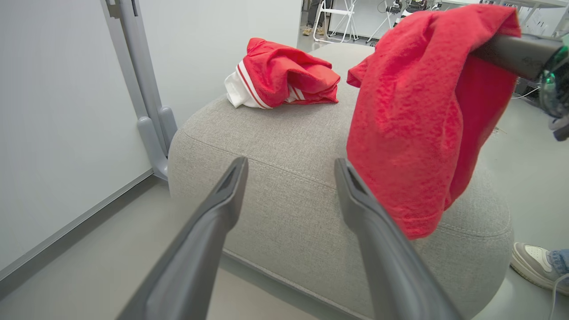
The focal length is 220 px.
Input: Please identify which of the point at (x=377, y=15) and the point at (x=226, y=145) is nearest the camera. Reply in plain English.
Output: The point at (x=226, y=145) is closest.
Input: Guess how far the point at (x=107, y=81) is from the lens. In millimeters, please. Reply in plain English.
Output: Approximately 476 millimetres.
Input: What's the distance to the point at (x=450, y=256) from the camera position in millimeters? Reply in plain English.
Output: Roughly 256 millimetres.
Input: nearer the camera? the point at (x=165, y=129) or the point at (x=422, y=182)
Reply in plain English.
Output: The point at (x=422, y=182) is in front.
